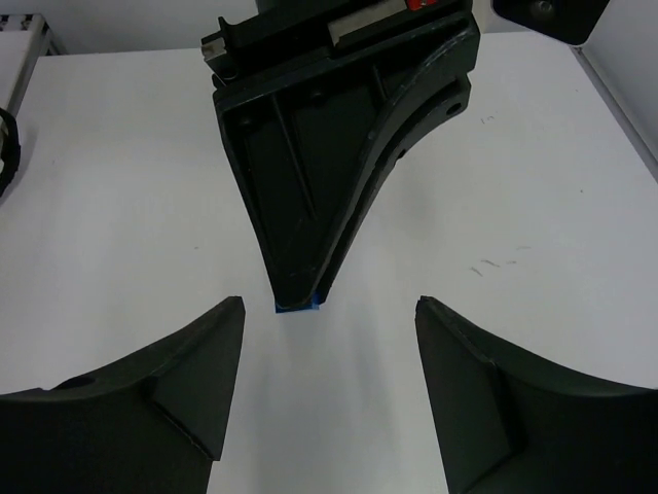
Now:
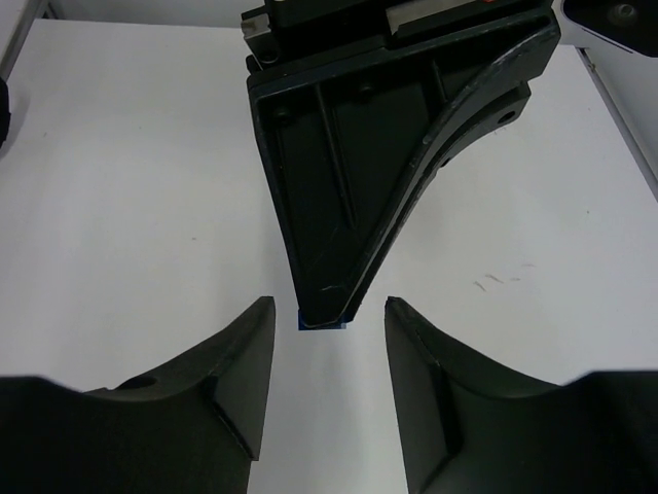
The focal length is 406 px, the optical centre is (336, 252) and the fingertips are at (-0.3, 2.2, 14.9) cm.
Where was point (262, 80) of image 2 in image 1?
[225, 95]
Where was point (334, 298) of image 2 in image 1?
[303, 282]
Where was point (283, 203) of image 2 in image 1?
[252, 201]
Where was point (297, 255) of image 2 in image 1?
[269, 247]
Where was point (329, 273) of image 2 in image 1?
[296, 260]
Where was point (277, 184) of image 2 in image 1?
[245, 185]
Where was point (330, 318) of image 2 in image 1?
[300, 299]
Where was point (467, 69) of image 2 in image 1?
[406, 70]
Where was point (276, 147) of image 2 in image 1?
[244, 152]
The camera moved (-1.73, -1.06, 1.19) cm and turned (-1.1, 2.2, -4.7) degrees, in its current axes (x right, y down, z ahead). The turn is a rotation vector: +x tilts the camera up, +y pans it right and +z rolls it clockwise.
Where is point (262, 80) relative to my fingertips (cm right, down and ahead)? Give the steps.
Same point in image 1: (225, 95)
Lens distortion: small
Corrected for the turn = (225, 95) rotated by (1.1, -2.2, 4.7) degrees = (221, 75)
Parallax in x = 221 - 262 = -41 px
Pixels from centre = 221 - 336 = -115 px
Depth = (focal length · move right - pixels from centre · move ahead) / parallax = (406 · (-1.73) - (-115) · 1.19) / (-41) = (-702.38 - (-136.85)) / (-41) = -565.53 / (-41) = 13.8 cm
Right of the camera = (x - centre x) · depth / focal length = (262 - 336) · 13.8 / 406 = -2.5 cm
Down from the camera = (y - centre y) · depth / focal length = (80 - 252) · 13.8 / 406 = -5.8 cm
Offset = (right, down, depth) - fingertips = (-2.5, -5.8, 13.8) - (-0.3, 2.2, 14.9) = (-2.2, -8.0, -1.1) cm
If I closed now, would that point be between the fingertips? no
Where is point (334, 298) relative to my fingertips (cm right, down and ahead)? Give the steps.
Same point in image 1: (303, 282)
Lens distortion: small
Corrected for the turn = (303, 282) rotated by (1.1, -2.2, 4.7) degrees = (285, 271)
Parallax in x = 285 - 334 = -49 px
Pixels from centre = 285 - 336 = -51 px
Depth = (focal length · move right - pixels from centre · move ahead) / parallax = (406 · (-1.73) - (-51) · 1.19) / (-49) = (-702.38 - (-60.69)) / (-49) = -641.69 / (-49) = 13.1 cm
Right of the camera = (x - centre x) · depth / focal length = (334 - 336) · 13.1 / 406 = -0.1 cm
Down from the camera = (y - centre y) · depth / focal length = (298 - 252) · 13.1 / 406 = 1.5 cm
Offset = (right, down, depth) - fingertips = (-0.1, 1.5, 13.1) - (-0.3, 2.2, 14.9) = (0.2, -0.7, -1.8) cm
If I closed now, would that point be between the fingertips? maybe
